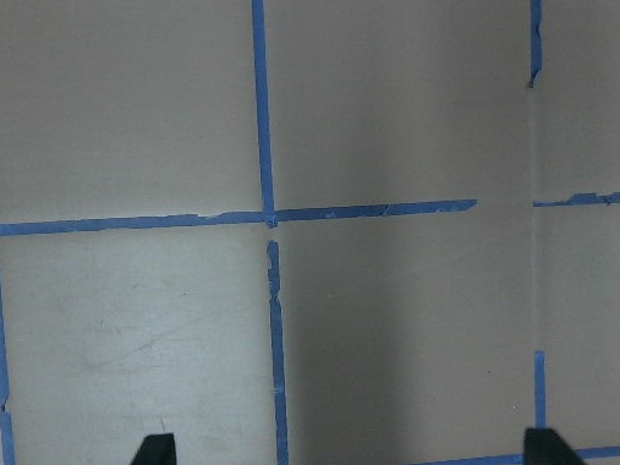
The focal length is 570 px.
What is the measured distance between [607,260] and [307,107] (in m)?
0.308

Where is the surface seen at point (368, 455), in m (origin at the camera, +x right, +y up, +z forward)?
(0.054, -0.204, 0.518)

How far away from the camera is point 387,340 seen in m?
0.513

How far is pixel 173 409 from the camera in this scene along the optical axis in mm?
502

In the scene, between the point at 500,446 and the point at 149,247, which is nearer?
the point at 149,247

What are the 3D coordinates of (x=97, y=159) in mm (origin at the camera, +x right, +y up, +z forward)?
(-182, 62, 484)

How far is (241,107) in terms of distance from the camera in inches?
19.33

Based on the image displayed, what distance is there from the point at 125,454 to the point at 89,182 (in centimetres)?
24.2

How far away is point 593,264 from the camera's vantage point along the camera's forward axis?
0.524m

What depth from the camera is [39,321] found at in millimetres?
488

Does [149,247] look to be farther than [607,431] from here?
No

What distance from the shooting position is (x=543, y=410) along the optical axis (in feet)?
1.734

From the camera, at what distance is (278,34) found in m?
0.490

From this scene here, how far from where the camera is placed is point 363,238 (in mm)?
506

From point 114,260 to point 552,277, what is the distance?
0.393 metres

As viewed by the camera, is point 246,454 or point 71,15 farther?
point 246,454

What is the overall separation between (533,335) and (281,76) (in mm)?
327

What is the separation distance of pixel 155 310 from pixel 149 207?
0.296ft

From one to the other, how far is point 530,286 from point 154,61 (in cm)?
38.8

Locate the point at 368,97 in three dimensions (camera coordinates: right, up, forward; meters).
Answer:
(0.051, 0.118, 0.499)

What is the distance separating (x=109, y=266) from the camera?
0.490 metres
